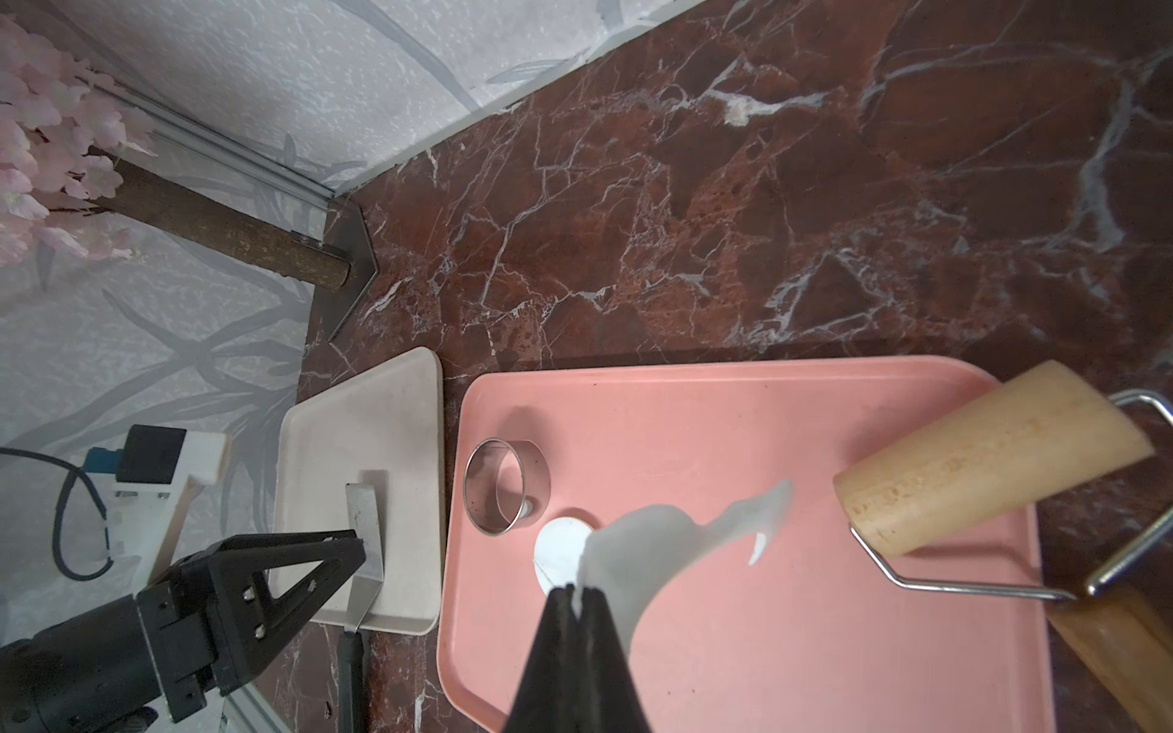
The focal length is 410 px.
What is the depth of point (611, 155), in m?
0.361
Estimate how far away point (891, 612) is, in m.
0.209
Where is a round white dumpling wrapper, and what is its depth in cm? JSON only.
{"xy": [559, 545], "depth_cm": 31.9}
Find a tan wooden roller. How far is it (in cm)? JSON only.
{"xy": [1040, 436], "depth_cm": 15.5}
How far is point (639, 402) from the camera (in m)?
0.306
